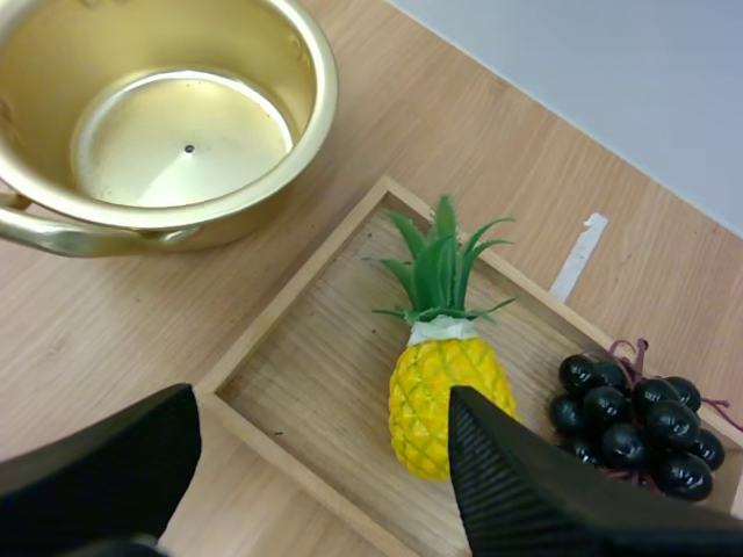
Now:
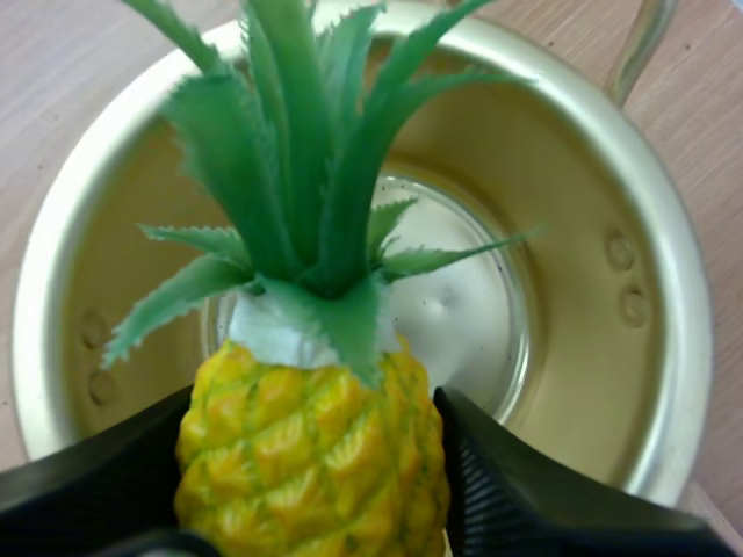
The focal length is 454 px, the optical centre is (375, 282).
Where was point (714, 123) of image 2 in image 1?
[369, 38]
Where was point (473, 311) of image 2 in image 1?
[254, 136]
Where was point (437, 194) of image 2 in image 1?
[220, 81]
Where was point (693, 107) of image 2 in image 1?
[357, 32]
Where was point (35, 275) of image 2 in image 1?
out of view
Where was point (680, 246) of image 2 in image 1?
[302, 17]
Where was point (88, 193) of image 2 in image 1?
out of view
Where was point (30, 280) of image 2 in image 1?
out of view
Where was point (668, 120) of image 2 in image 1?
[345, 38]
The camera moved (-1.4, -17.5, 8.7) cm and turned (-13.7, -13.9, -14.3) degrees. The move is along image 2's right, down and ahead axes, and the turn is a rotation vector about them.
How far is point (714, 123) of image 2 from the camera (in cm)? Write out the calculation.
In image 1: (369, 38)
Lens distortion: small
Without the rotation = (369, 38) rotated by (13.7, 13.9, 14.3) degrees = (582, -119)
Parallax in y = -119 - 123 = -242 px
Pixels from centre = -119 - 282 = -401 px
Depth = (focal length * move down - pixels from centre * move ahead) / parallax = (454 * (-17.5) - (-401) * 8.7) / (-242) = (-7945 - (-3488.7)) / (-242) = -4456.3 / (-242) = 18.4 cm
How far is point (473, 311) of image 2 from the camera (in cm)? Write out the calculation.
In image 1: (254, 136)
Lens distortion: small
Without the rotation = (254, 136) rotated by (13.7, 13.9, 14.3) degrees = (416, -5)
Parallax in y = -5 - 311 = -316 px
Pixels from centre = -5 - 282 = -287 px
Depth = (focal length * move down - pixels from centre * move ahead) / parallax = (454 * (-17.5) - (-287) * 8.7) / (-316) = (-7945 - (-2496.9)) / (-316) = -5448.1 / (-316) = 17.2 cm
